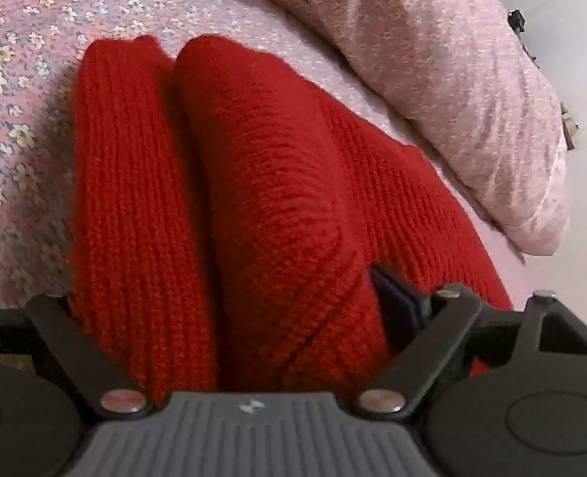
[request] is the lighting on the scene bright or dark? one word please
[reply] bright
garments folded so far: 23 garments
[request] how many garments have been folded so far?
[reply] 23 garments
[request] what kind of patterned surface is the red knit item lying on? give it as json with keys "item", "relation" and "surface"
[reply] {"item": "red knit item", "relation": "on", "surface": "floral patterned fabric"}
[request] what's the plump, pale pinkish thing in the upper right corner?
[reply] it looks like a pillow or cushion in a pale pinkish fabric.
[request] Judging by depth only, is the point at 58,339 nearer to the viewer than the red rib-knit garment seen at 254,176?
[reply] Yes.
